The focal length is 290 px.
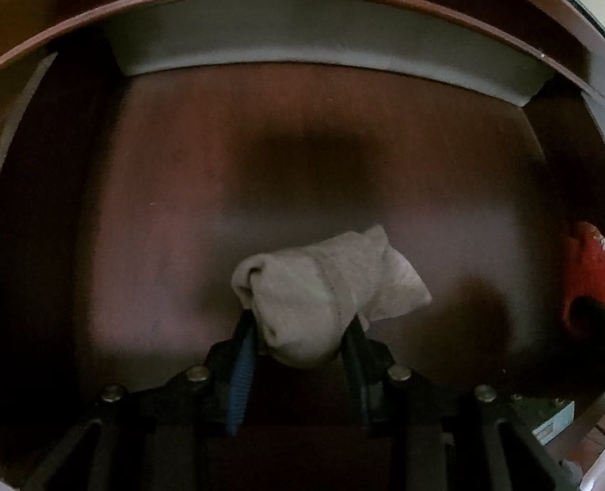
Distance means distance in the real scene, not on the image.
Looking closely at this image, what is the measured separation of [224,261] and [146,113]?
0.130m

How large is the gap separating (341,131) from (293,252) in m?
0.120

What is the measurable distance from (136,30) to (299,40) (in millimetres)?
128

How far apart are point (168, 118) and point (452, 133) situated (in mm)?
219

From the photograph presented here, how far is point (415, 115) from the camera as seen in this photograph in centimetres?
20.3

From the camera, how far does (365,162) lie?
184 mm

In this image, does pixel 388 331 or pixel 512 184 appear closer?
pixel 388 331

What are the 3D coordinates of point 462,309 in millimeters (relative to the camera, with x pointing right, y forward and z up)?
(102, 163, -41)

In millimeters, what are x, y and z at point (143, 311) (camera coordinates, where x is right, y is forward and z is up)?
(-88, 141, -37)

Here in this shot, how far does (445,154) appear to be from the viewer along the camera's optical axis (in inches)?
7.70

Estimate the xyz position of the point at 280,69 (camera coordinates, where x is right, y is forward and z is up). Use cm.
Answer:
(-1.7, 20.0, 14.0)

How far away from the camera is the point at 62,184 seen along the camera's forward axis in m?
0.138

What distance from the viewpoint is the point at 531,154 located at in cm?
21.5

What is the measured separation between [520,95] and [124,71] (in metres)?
0.388

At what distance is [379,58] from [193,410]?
0.262 meters

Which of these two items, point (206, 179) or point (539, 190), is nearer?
point (206, 179)

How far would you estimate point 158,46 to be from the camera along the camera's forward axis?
16.8 centimetres

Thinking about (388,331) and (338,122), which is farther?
(338,122)

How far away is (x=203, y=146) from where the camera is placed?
0.570ft

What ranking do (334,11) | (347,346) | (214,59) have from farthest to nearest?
(214,59)
(334,11)
(347,346)

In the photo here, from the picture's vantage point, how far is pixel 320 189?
17.4 centimetres

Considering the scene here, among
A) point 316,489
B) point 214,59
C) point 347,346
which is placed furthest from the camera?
point 214,59

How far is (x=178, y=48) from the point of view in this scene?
17.4 centimetres
